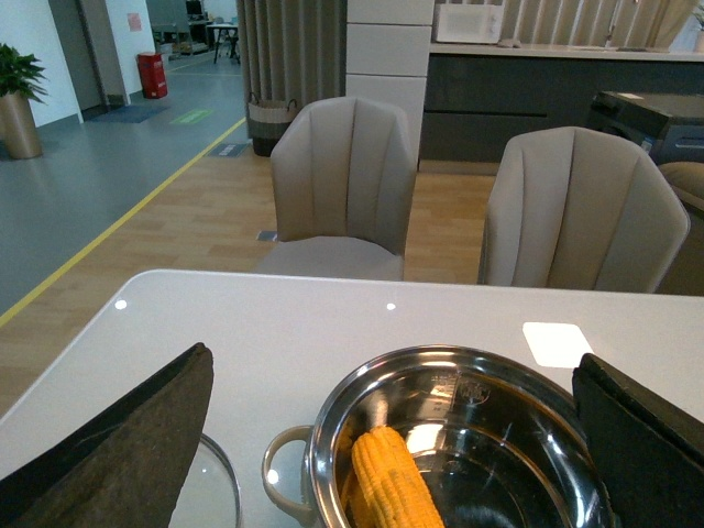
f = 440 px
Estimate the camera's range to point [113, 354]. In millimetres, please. 621 millimetres.
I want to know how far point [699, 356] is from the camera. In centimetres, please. Close to 65 centimetres.
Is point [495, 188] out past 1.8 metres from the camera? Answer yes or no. No.
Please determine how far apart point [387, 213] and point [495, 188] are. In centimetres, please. Estimated: 42 centimetres.
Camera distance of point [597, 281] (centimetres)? Somewhere near 119 centimetres.
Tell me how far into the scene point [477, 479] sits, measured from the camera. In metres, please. 0.41 metres from the camera.
